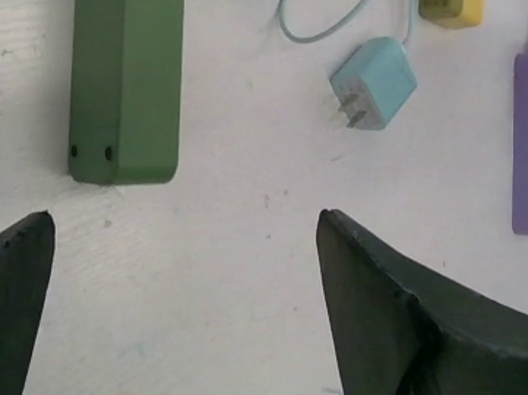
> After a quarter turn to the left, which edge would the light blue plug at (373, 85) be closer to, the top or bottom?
Top
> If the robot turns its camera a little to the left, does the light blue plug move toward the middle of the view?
No
